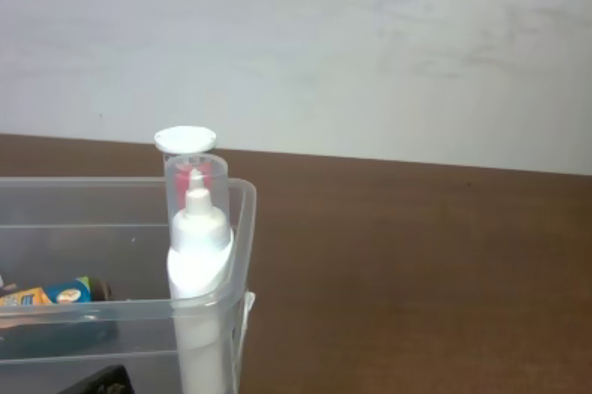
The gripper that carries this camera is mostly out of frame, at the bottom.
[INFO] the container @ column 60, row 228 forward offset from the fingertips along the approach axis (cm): 20.6
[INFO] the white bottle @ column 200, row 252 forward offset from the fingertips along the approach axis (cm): 14.0
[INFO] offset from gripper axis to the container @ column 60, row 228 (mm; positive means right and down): [-199, 66]
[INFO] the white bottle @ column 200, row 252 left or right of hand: left
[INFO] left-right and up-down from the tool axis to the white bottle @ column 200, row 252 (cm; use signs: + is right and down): [-8.4, 4.7]
